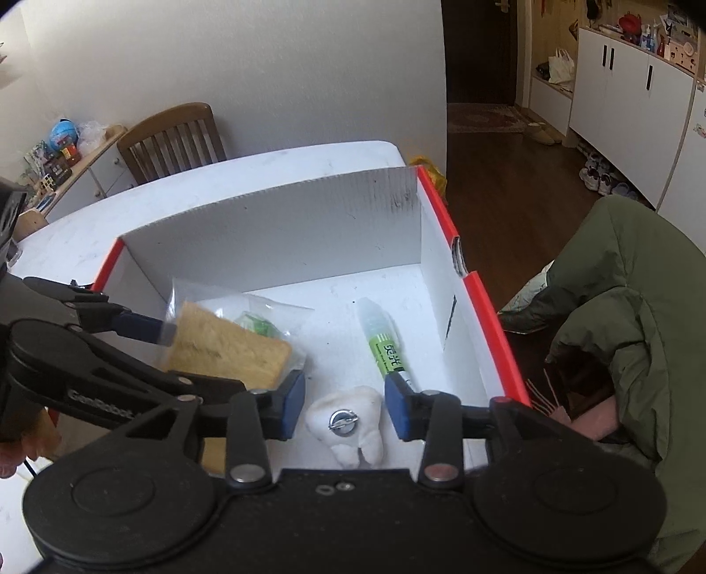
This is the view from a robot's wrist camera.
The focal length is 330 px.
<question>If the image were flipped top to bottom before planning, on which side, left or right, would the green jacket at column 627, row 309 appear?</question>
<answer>right</answer>
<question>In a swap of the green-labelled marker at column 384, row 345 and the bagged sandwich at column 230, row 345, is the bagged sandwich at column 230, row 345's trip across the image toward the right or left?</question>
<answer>right</answer>
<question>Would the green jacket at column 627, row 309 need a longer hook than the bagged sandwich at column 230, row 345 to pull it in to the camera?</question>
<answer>yes</answer>
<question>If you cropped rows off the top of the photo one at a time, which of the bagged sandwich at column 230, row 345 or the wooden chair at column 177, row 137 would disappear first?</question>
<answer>the wooden chair</answer>
